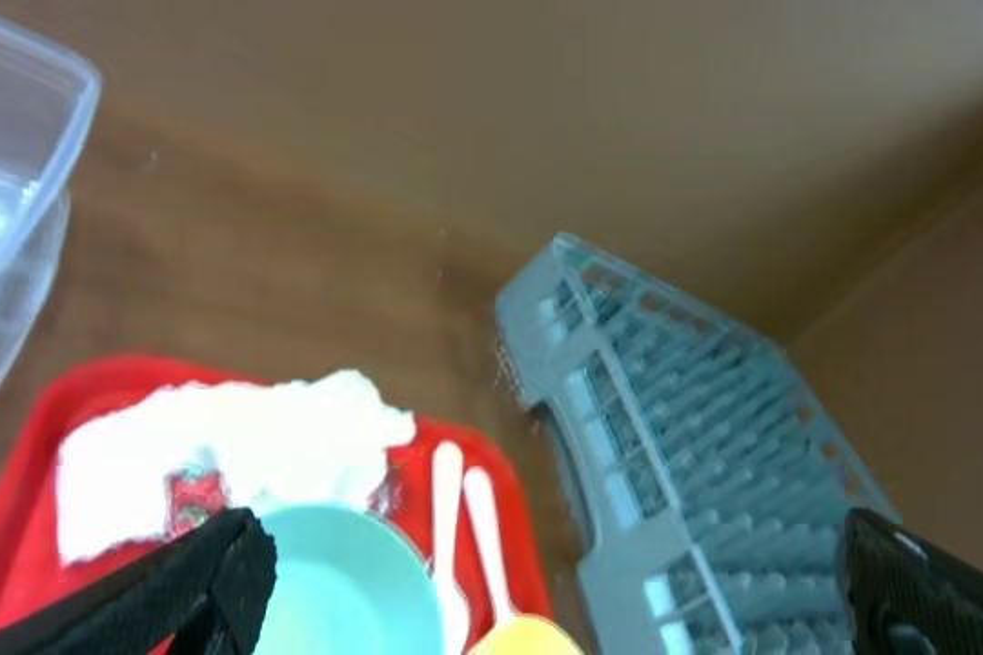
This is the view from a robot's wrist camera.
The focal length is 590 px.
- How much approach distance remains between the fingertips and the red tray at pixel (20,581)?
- About 0.104 metres, forward only.
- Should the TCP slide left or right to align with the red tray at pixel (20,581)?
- Left for the red tray at pixel (20,581).
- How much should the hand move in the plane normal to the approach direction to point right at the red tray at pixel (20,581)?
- Go 0.225 metres left and 0.133 metres down.
